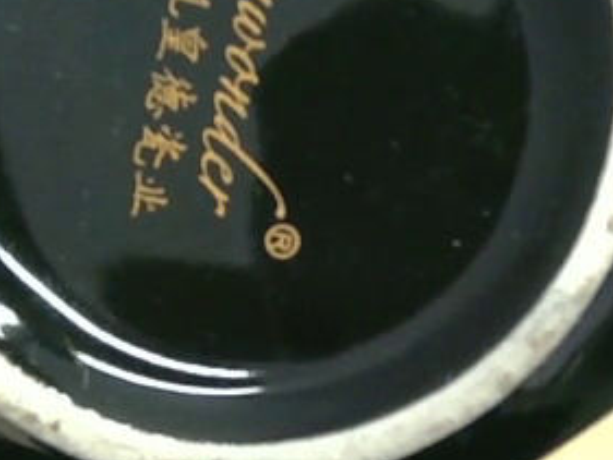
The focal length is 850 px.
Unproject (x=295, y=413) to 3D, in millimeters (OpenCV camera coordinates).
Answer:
(-1, 16, 72)

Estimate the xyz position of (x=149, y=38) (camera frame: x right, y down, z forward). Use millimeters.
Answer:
(-14, -17, 80)

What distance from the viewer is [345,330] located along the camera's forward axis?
7.7 centimetres

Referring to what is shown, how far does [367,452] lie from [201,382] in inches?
0.68

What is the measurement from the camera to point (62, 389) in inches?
2.76

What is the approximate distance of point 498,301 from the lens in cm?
7.2

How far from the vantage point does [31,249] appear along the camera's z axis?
79 mm

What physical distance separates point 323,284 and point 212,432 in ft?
0.06

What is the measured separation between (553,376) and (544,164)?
0.062ft

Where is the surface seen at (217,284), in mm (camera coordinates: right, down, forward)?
(-8, 5, 78)

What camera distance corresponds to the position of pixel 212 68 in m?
0.08

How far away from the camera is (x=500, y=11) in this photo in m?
0.08

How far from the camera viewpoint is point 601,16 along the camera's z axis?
7.0 centimetres

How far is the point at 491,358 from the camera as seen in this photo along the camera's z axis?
6.8 centimetres

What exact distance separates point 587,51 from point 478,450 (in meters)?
0.04

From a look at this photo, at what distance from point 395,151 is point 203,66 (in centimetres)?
1.9

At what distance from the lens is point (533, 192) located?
0.07 metres

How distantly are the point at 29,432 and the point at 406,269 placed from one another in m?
0.04
